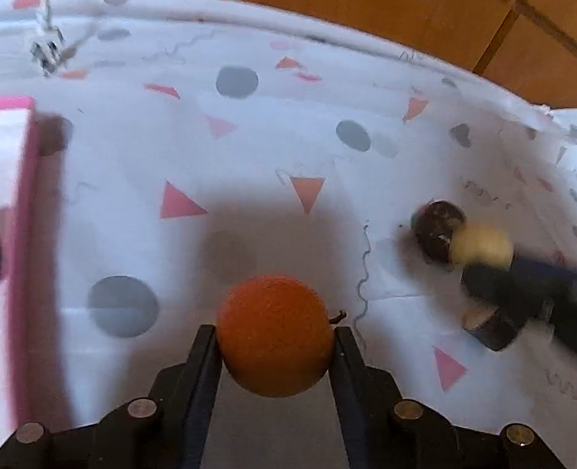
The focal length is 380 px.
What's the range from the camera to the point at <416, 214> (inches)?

10.3 in

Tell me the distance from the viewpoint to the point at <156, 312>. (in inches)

6.0 in

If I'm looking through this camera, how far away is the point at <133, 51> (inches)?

10.7 in

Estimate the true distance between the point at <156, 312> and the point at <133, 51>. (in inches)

9.1 in

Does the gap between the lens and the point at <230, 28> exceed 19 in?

nope

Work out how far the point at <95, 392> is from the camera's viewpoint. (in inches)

4.8 in

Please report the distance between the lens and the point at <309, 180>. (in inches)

9.5 in

